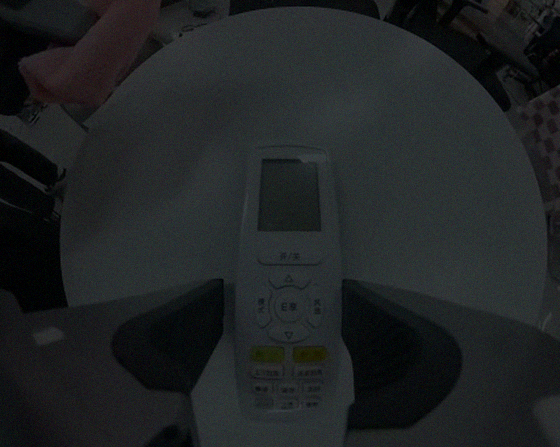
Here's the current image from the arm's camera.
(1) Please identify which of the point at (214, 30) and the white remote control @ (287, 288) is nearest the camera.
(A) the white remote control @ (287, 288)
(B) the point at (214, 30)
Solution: A
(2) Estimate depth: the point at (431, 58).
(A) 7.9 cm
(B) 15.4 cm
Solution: B
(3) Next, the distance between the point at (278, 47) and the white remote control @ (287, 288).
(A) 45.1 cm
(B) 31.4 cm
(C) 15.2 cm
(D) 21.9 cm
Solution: D
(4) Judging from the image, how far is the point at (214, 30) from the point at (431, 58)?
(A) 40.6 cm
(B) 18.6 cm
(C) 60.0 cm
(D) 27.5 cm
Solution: D
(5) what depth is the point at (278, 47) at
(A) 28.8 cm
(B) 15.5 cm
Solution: B
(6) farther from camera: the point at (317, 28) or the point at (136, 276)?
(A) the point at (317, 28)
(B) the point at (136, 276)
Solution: A
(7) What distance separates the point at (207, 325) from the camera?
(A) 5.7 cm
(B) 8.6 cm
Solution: B
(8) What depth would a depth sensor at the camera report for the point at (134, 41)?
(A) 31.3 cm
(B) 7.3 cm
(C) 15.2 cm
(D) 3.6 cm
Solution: B
